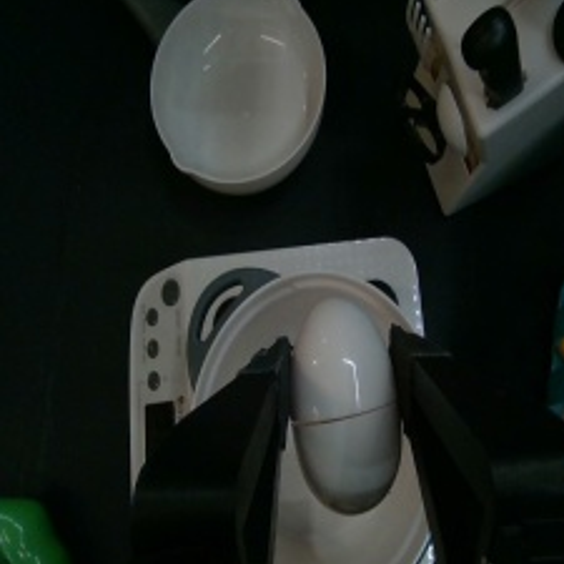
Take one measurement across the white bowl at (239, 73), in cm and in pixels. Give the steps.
Physical size ≈ 11.3 cm
Opposite edges: (151, 90), (324, 90)
Size in the image = 324 − 151 = 173 px
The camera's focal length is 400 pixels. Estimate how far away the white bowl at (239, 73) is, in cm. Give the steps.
Depth = focal length × physical size ÷ size in the image = 400 × 11.3 ÷ 173 = 26.1 cm
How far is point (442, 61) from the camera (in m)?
0.198
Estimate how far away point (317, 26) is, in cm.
30.3
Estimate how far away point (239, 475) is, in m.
0.073
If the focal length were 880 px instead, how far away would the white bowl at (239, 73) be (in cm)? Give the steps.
Depth = focal length × physical size ÷ size in the image = 880 × 11.3 ÷ 173 = 57.5 cm
